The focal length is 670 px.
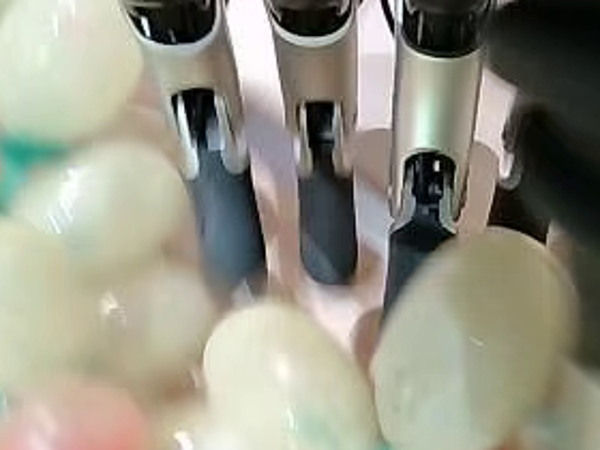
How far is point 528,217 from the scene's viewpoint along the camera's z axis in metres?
0.115

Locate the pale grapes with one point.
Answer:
(279,395)

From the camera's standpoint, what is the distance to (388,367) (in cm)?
8.8

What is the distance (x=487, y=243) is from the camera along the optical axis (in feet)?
0.276

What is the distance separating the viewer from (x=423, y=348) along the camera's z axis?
0.084 m

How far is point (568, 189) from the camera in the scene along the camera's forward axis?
53 millimetres
